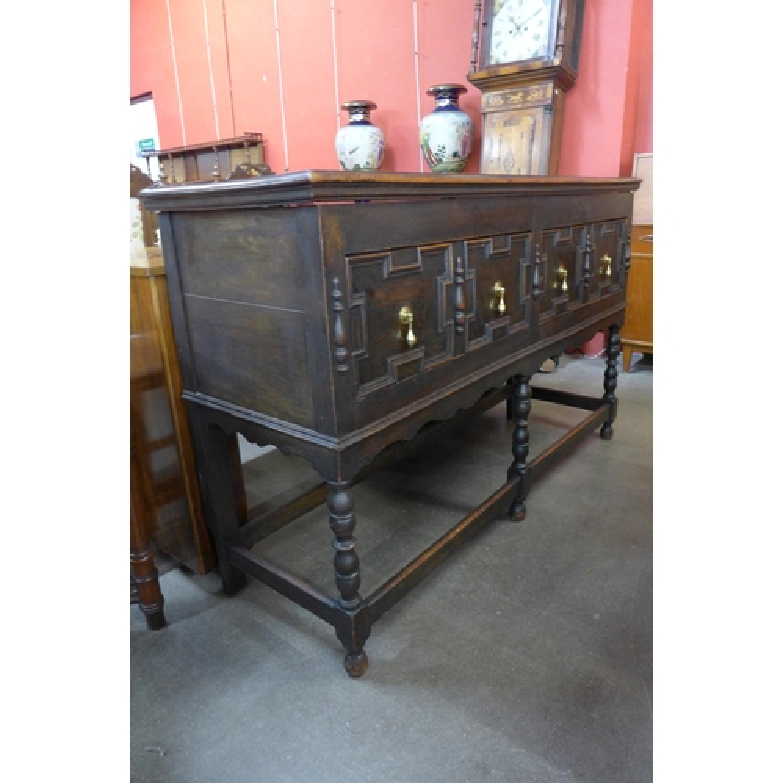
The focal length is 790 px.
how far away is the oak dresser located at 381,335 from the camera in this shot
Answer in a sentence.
Relative to the camera, the oak dresser located at 381,335 sits at a depth of 6.2 ft.
